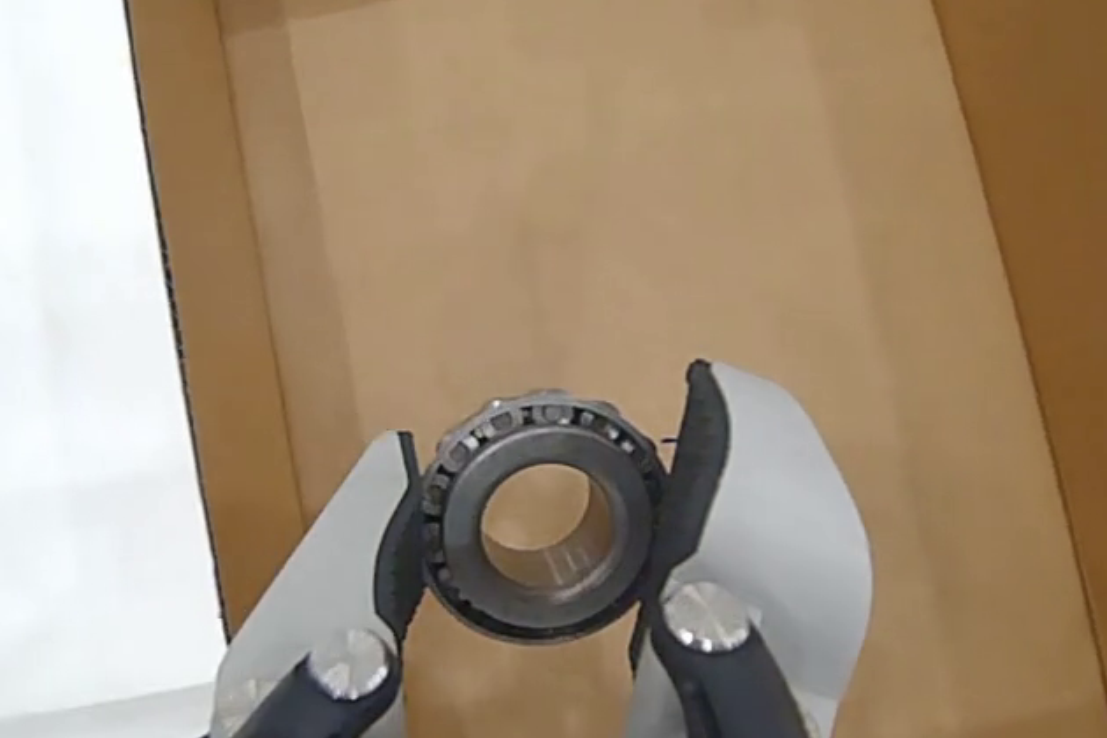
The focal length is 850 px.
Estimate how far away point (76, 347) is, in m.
0.232
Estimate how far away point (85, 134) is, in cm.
23.7
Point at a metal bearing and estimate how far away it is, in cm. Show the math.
Pixel: (577, 584)
Edges: (512, 640), (560, 392)
Apparent size = sqrt((560 - 512)^2 + (640 - 392)^2) = 253 px
True size: about 3.7 cm
Distance from the camera = focal length * true size / apparent size = 850 * 3.7 / 253 = 12.4 cm
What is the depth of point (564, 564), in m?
0.124
